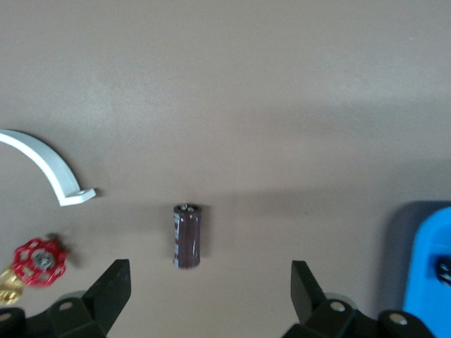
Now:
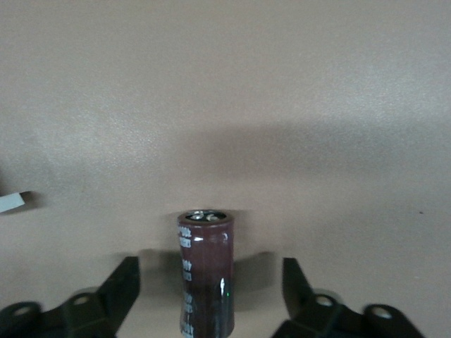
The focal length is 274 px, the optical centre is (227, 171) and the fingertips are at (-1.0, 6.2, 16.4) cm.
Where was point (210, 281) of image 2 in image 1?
[187, 240]
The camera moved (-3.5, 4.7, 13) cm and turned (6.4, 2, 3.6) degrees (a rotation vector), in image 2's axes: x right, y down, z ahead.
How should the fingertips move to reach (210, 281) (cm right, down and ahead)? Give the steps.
Match in image 1: (187, 240)
Lens distortion: small
With the camera's turn undone = (187, 240) rotated by (-6.4, -2, -3.6) degrees = (181, 277)
Disparity in x = 181 − 210 = -29 px
Pixels from centre = 181 − 227 = -46 px
Depth = (focal length × move right − pixels from centre × move ahead) / disparity = (274 × (-3.5) − (-46) × 13) / (-29) = (-959 − (-598)) / (-29) = -361 / (-29) = 12.4 cm
Right of the camera = (x − centre x) × depth / focal length = (210 − 227) × 12.4 / 274 = -0.8 cm
Down from the camera = (y − centre y) × depth / focal length = (281 − 171) × 12.4 / 274 = 5.0 cm
Offset = (right, down, depth) − fingertips = (-0.8, 5.0, 12.4) − (-1.0, 6.2, 16.4) = (0.2, -1.2, -4.0) cm
Would the fingertips close on that exact spot? maybe
